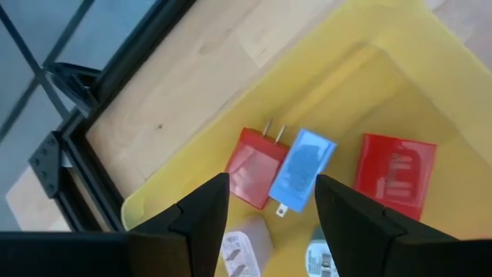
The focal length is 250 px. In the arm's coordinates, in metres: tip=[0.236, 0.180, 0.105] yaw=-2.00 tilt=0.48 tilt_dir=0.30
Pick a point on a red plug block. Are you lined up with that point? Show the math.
Red plug block: pixel (254, 167)
Where the gripper would land: (295, 168)
Error right in the image ≈ -0.036 m
Error up in the image ≈ -0.002 m
Image right, in the arm's axes = (cos(yaw), sin(yaw)) = (cos(-2.00), sin(-2.00)) = (-0.416, -0.909)
Image up, in the arm's axes = (-sin(yaw), cos(yaw)) = (0.909, -0.416)
Move = error right * image right + error up * image up = -0.036 * (-0.416, -0.909) + (-0.002) * (0.909, -0.416) = (0.013, 0.034) m
New position = tip + move = (0.236, 0.180) + (0.013, 0.034) = (0.249, 0.214) m
Length of the move = sqrt(0.013^2 + 0.034^2) = 0.036 m
Lined up (within 0.02 m)? 0.036 >= 0.02, so no
